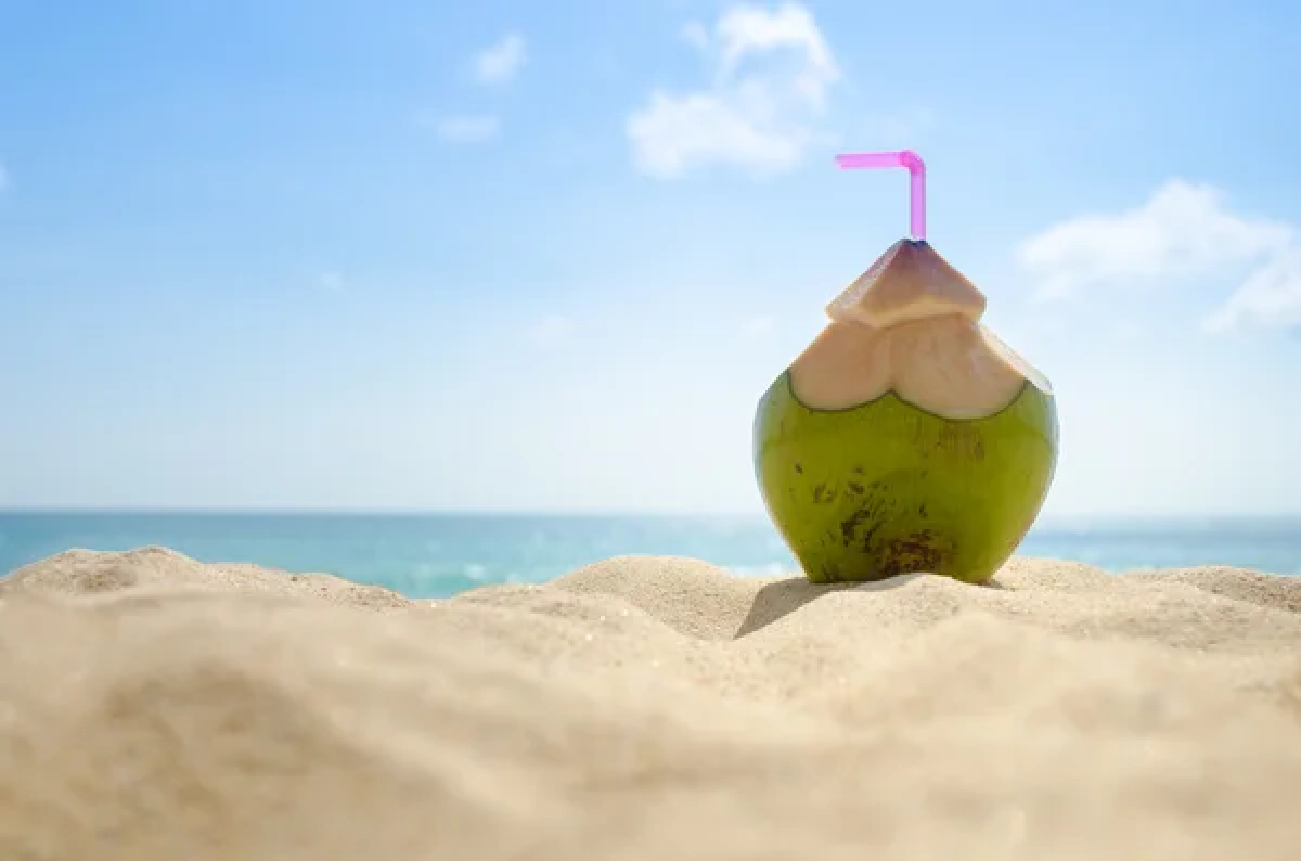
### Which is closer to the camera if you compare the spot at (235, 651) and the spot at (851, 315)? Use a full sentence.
Of the spot at (851, 315) and the spot at (235, 651), the one nearer the lens is the spot at (235, 651).

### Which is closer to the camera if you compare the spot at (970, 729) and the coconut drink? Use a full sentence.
Of the coconut drink and the spot at (970, 729), the one nearer the lens is the spot at (970, 729).

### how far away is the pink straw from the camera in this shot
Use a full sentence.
The pink straw sits 907 mm from the camera.

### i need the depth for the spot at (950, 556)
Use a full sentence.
The distance from the camera to the spot at (950, 556) comes out to 827 mm.

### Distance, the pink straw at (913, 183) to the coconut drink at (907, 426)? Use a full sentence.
The direct distance between the pink straw at (913, 183) and the coconut drink at (907, 426) works out to 155 mm.

